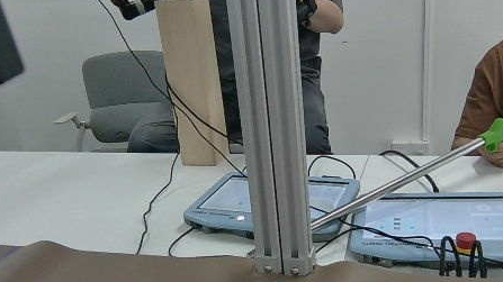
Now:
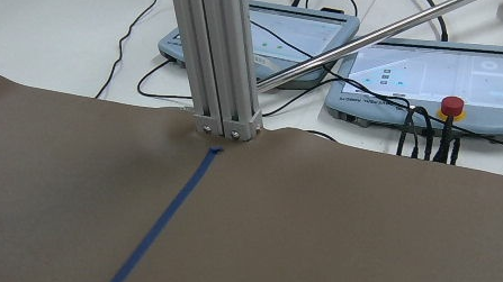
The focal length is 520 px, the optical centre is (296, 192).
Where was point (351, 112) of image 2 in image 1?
[376, 254]
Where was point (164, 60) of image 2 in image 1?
[188, 228]
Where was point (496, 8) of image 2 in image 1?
[471, 165]
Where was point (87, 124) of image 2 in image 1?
[150, 276]
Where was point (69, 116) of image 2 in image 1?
[131, 271]
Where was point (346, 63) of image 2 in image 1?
[357, 216]
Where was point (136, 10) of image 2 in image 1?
[153, 190]
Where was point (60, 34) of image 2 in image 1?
[84, 214]
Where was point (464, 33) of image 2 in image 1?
[450, 186]
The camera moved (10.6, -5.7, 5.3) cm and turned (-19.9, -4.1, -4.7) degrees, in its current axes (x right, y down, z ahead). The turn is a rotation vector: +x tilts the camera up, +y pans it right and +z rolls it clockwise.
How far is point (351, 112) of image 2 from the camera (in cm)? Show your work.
Same point in image 1: (376, 254)
Lens distortion: small
Corrected for the turn = (376, 254) rotated by (19.9, 4.1, 4.7) degrees = (419, 79)
Shift in x = 419 - 351 = 68 px
Pixels from centre = 419 - 296 = 123 px
Depth = (focal length × move right - pixels from centre × move ahead) / shift = (520 × 10.6 - 123 × 5.3) / 68 = (5512 - 651.9) / 68 = 4860.1 / 68 = 71.5 cm
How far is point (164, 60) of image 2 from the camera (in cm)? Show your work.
Same point in image 1: (188, 228)
Lens distortion: small
Corrected for the turn = (188, 228) rotated by (19.9, 4.1, 4.7) degrees = (228, 36)
Shift in x = 228 - 164 = 64 px
Pixels from centre = 228 - 296 = -68 px
Depth = (focal length × move right - pixels from centre × move ahead) / shift = (520 × 10.6 - (-68) × 5.3) / 64 = (5512 - (-360.4)) / 64 = 5872.4 / 64 = 91.8 cm
